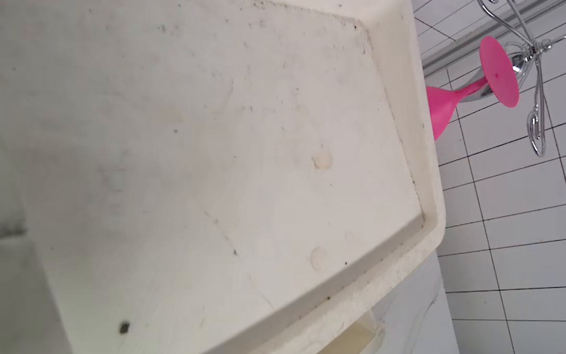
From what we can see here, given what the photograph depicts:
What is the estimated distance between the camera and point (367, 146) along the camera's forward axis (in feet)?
0.801

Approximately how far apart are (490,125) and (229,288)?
2.281 feet

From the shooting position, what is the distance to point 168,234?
147 millimetres

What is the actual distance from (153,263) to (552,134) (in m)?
0.710

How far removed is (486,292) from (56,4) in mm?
799

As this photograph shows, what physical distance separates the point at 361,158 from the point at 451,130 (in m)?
0.593

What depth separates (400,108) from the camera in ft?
0.893

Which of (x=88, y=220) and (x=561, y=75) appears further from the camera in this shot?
(x=561, y=75)

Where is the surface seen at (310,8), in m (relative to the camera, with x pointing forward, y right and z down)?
(0.235, 0.020, -0.103)

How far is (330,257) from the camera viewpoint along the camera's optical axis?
0.646ft

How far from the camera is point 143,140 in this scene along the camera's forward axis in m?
0.149

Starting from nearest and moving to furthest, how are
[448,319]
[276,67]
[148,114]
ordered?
[148,114], [276,67], [448,319]

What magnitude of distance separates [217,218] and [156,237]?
0.089ft

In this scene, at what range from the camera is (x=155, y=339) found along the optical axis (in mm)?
133

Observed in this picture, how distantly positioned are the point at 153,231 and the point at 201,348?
0.158 ft

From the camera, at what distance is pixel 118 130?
0.145 metres

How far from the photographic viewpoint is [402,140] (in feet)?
0.893

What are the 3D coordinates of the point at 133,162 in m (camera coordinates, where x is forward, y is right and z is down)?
(0.145, -0.057, -0.005)

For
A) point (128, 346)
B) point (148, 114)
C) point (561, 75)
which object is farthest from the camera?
point (561, 75)

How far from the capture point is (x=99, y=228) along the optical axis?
132mm

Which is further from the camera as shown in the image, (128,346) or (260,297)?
(260,297)

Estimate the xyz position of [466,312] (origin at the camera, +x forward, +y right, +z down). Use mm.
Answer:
(714, 407, 282)

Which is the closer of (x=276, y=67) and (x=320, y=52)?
(x=276, y=67)
